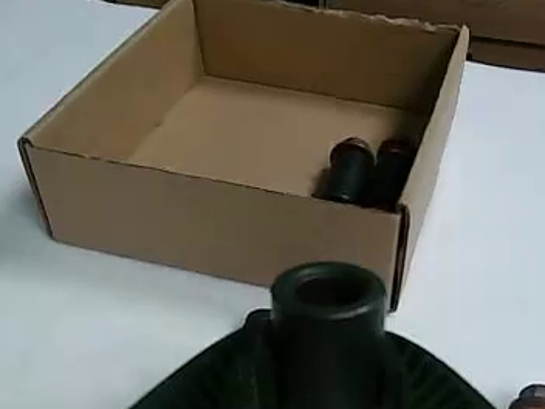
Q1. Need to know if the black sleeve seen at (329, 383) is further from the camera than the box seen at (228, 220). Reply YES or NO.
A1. NO

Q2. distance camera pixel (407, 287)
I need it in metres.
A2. 0.268 metres

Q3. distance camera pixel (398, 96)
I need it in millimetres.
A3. 356 millimetres

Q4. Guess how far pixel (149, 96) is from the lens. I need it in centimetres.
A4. 34.3 centimetres

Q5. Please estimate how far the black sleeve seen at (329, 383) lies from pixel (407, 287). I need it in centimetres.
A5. 15.4 centimetres

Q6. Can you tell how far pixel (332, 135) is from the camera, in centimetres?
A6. 34.5 centimetres

